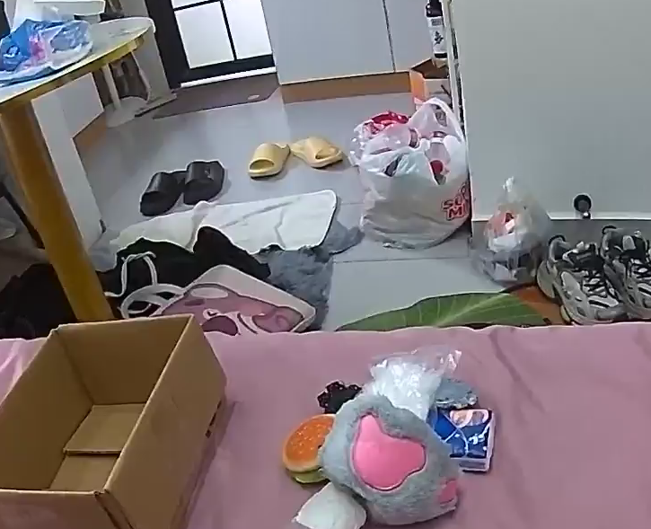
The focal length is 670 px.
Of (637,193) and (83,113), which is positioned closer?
(637,193)

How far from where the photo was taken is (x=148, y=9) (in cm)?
306.3

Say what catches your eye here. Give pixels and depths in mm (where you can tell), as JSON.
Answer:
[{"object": "white soft roll", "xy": [329, 519], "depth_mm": 417}, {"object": "burger toy", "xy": [304, 448]}, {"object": "blue packet", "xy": [467, 436], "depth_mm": 468}, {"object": "clear plastic bag", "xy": [406, 375]}]

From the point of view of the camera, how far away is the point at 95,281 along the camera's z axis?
1267 millimetres

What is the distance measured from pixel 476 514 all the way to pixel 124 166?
234.7cm

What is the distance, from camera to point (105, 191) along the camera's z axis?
2328 millimetres

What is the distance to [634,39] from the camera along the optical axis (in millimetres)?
1228

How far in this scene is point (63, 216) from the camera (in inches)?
46.28

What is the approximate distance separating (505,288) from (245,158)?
1187 millimetres

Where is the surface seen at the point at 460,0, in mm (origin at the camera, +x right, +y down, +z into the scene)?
(267, -548, 1276)

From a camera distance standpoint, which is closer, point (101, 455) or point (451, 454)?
point (451, 454)

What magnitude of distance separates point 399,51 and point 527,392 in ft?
7.309

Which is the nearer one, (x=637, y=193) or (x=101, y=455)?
(x=101, y=455)

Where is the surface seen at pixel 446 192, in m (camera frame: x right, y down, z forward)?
(0.271, -0.167, 1.497)

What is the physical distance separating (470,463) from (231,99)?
2693 millimetres

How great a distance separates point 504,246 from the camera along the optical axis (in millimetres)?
1371

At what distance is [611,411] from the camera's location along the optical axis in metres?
0.476

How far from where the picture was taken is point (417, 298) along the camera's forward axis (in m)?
1.426
